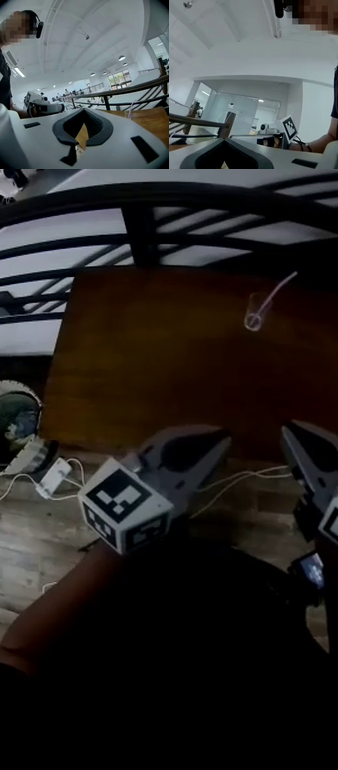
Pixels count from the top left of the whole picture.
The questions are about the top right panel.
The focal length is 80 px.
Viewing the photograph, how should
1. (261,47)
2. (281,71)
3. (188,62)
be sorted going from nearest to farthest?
(281,71) → (261,47) → (188,62)

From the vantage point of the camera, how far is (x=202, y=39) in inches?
104.96

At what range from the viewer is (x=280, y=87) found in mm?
3676

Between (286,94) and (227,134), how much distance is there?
2.936m

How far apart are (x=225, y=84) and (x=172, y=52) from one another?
381.2 centimetres

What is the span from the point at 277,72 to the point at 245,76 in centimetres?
69.5

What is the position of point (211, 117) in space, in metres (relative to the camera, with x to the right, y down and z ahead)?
(-2.337, 1.896, 3.637)

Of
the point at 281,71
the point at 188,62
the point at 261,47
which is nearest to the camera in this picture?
the point at 281,71

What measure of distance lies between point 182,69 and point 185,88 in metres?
1.531

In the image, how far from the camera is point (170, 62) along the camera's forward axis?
10.779 feet

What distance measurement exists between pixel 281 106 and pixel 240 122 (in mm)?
1932

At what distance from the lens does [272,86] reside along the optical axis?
3.747m

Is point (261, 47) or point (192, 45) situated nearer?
point (261, 47)

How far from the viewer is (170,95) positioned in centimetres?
300.8

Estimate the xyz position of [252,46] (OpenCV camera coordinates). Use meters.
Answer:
(0.011, -1.099, 2.271)

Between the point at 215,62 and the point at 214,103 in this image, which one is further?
the point at 214,103

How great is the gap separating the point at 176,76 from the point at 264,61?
4819 millimetres

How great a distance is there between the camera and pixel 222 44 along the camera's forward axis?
2.857m

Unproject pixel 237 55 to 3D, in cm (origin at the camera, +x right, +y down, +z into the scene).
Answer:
(-42.6, -87.0, 224.6)

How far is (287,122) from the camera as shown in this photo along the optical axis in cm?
21.3

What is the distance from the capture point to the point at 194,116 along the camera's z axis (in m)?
1.825

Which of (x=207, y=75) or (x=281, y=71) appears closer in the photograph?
(x=281, y=71)

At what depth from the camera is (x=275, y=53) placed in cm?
194.1
